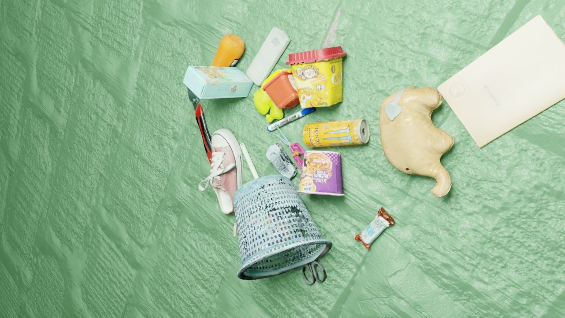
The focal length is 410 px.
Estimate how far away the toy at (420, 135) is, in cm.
81.5
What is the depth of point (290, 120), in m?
1.01
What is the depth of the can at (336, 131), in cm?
92.5
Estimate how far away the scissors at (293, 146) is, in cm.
99.8
